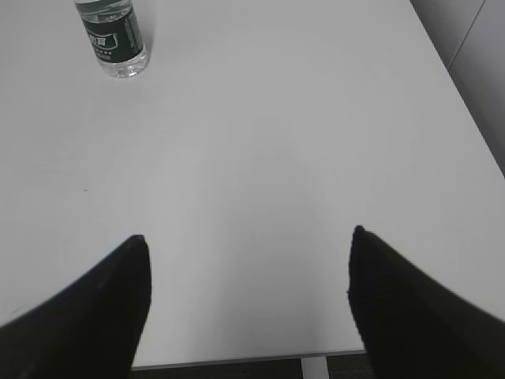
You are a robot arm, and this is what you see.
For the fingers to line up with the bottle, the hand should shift 0.144 meters left.
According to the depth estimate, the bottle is 0.417 meters from the camera.
